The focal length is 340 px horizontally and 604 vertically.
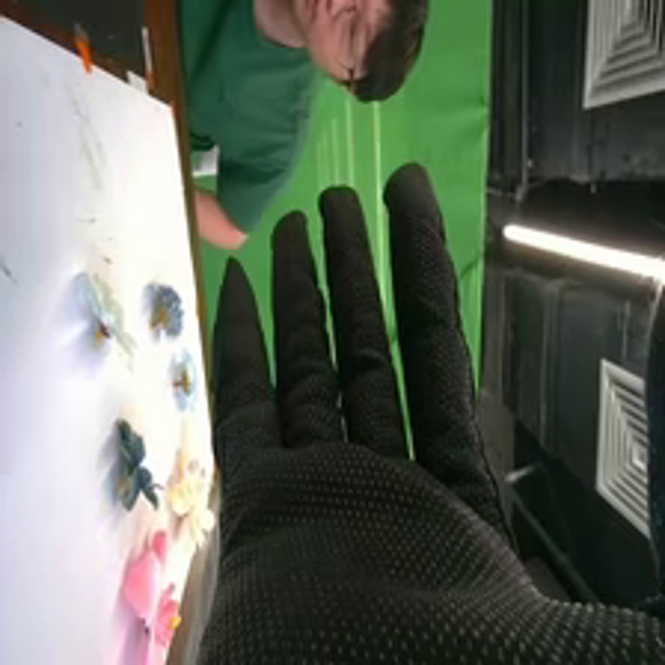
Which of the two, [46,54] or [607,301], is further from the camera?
[607,301]

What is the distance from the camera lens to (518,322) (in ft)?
7.514

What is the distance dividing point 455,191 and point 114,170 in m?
1.318

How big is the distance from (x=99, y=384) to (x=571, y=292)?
2.226 m

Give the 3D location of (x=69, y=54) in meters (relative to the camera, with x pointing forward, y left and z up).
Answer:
(0.233, 0.187, 0.108)

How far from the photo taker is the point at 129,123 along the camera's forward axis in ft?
1.016

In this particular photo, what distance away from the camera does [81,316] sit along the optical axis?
227mm

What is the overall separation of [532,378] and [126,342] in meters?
2.441

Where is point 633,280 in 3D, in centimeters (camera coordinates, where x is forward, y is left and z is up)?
(156.0, -139.8, 13.1)

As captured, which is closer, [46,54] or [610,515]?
[46,54]

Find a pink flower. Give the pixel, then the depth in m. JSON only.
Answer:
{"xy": [146, 583], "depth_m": 0.254}

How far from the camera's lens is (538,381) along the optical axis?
7.065 feet

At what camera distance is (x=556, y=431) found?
2035mm

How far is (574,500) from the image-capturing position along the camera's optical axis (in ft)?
6.791

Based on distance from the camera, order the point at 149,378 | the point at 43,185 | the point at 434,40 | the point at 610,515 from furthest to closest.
the point at 610,515
the point at 434,40
the point at 149,378
the point at 43,185

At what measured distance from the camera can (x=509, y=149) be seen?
2.357 m

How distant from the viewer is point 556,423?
202.9 cm

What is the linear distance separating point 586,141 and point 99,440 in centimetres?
229.0
